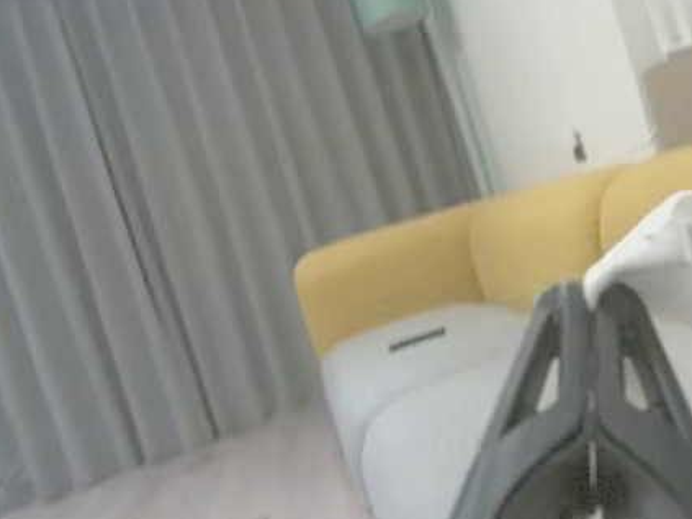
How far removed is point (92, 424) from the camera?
3.814 meters

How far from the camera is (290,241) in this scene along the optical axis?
12.692 feet

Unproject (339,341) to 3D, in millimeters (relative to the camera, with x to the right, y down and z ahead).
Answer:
(-13, 294, 3020)

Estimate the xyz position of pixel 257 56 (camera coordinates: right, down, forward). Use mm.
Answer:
(-380, -927, 3865)

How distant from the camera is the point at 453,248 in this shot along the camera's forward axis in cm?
294.1

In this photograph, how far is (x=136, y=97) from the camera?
3828mm

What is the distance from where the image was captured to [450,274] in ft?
9.680

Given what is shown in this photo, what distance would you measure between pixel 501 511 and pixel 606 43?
212.8 cm

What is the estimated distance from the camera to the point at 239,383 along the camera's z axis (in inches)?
151.94

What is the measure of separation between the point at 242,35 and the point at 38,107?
0.884 meters

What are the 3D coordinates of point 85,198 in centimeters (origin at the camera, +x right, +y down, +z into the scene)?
(-105.7, -26.2, 381.1)

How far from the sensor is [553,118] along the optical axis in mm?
2593

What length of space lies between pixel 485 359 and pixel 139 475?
2269mm

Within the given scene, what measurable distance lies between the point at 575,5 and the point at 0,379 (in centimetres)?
285.2

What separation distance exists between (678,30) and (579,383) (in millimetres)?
2049

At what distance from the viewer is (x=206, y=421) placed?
384.1 cm

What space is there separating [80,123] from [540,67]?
2.112 m

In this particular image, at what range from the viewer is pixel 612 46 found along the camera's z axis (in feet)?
6.469
